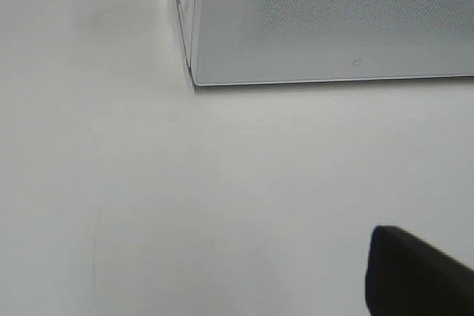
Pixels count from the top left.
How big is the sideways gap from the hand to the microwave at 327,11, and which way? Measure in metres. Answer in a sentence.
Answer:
Centering the tool tip on the microwave at 327,11 calls for a sideways translation of 0.161m right.
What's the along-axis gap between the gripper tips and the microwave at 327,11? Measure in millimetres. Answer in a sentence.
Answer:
Along where the gripper points, the separation between its tips and the microwave at 327,11 is 386mm.
